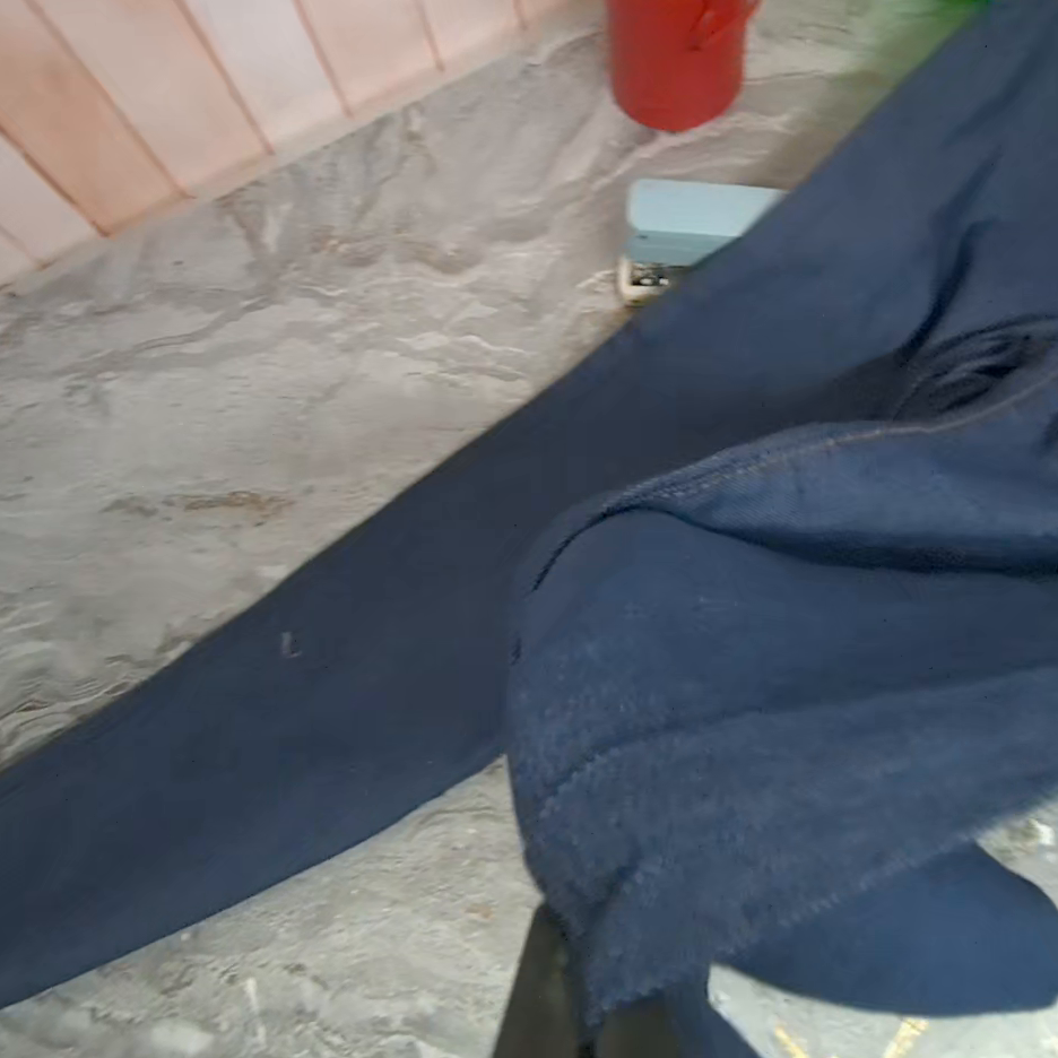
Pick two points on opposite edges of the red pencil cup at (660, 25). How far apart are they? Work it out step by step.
Actual size ≈ 8.2 cm
Endpoints: (607, 29), (748, 19)
Size in the image = √((748 - 607)² + (29 - 19)²) = 141 px
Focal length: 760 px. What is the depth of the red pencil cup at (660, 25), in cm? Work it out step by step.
Depth = focal length · actual size / size in the image = 760 · 8.2 / 141 = 44.2 cm
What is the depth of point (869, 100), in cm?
49.0
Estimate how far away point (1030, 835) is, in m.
0.354
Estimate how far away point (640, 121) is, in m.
0.504
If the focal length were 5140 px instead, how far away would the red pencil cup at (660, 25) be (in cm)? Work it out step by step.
Depth = focal length · actual size / size in the image = 5140 · 8.2 / 141 = 298.9 cm
